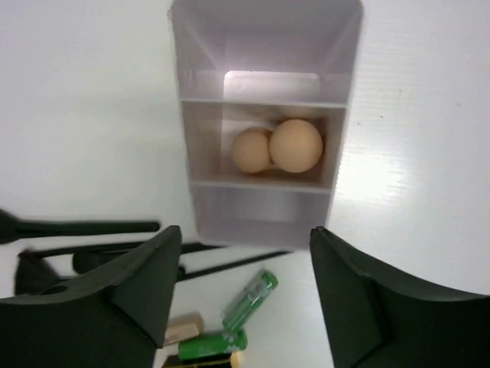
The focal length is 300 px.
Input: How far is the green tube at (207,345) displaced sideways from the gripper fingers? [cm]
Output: Left 4.0 cm.
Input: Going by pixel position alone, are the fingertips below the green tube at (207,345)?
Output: No.
